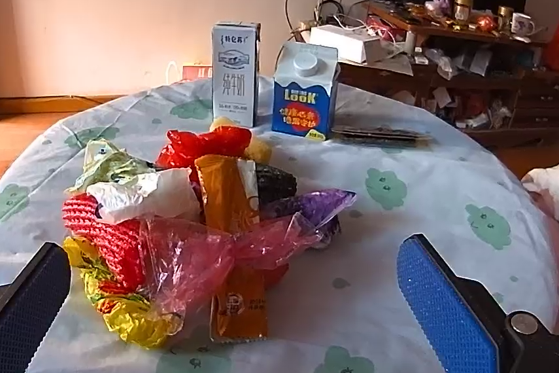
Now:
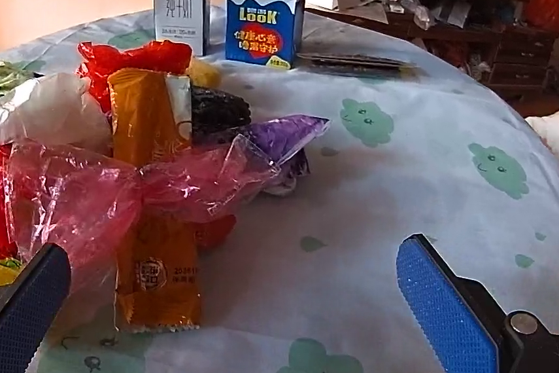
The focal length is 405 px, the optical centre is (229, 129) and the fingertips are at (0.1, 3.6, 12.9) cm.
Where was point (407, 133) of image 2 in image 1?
[417, 198]
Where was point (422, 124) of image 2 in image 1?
[430, 191]
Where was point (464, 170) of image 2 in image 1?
[460, 228]
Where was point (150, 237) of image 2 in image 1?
[233, 279]
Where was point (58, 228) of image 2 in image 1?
[181, 275]
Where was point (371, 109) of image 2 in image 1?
[390, 177]
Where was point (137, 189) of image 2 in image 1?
[232, 249]
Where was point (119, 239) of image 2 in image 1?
[220, 282]
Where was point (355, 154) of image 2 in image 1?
[375, 216]
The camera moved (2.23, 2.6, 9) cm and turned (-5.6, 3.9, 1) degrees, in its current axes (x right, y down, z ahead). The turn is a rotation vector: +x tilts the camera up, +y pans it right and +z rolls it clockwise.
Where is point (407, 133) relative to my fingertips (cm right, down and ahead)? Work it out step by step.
In image 1: (417, 198)
Lens distortion: too large to triangulate
Depth ≈ 30.6 cm
Right of the camera ≈ 14.5 cm
Down from the camera ≈ 0.3 cm
Offset = (right, down, depth) − fingertips = (14.5, 0.3, 30.6) − (0.1, 3.6, 12.9) = (14.4, -3.3, 17.7) cm
Between the fingers? no
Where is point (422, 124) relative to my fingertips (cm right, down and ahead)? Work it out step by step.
In image 1: (430, 191)
Lens distortion: too large to triangulate
Depth ≈ 31.5 cm
Right of the camera ≈ 16.4 cm
Down from the camera ≈ -0.4 cm
Offset = (right, down, depth) − fingertips = (16.4, -0.4, 31.5) − (0.1, 3.6, 12.9) = (16.3, -4.0, 18.6) cm
Between the fingers? no
